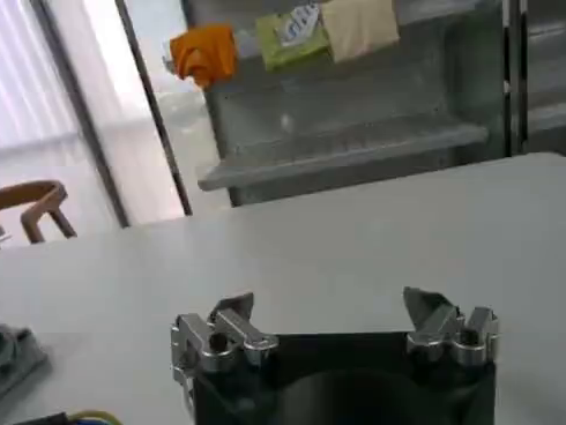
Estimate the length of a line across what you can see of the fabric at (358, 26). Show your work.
True size ≈ 18.9 cm
Edges: (328, 33), (395, 18)
Size in pixels = √((395 - 328)² + (33 - 18)²) = 69 px
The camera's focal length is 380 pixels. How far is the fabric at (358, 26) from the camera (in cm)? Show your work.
Depth = focal length × true size / size in pixels = 380 × 18.9 / 69 = 104.1 cm
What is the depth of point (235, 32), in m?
1.113
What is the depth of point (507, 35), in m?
0.950
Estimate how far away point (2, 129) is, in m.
1.840
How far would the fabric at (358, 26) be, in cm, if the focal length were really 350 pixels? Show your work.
Depth = focal length × true size / size in pixels = 350 × 18.9 / 69 = 95.9 cm
